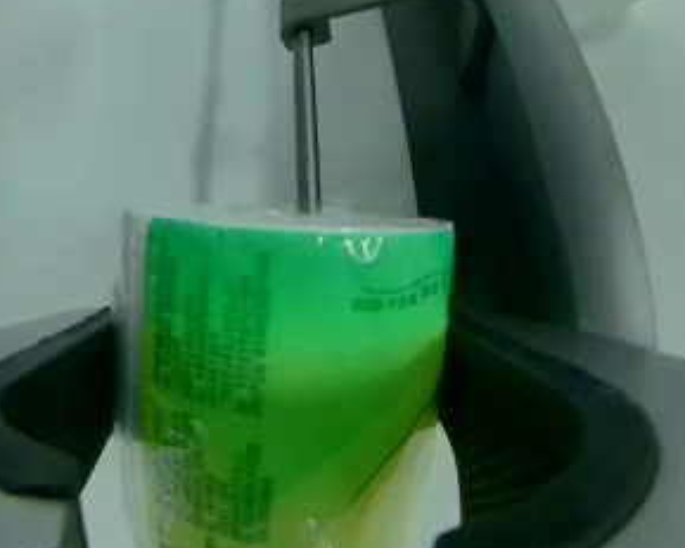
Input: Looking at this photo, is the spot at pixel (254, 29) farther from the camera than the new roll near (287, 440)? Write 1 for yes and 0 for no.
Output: 1
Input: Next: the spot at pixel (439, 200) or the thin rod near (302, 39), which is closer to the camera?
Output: the thin rod near (302, 39)
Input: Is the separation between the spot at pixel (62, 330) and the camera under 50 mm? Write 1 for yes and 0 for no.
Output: 0
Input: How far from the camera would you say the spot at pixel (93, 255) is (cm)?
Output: 22.1 cm
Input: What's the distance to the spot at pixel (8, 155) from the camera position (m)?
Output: 0.254 m
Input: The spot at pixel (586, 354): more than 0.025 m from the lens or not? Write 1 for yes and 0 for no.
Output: 1
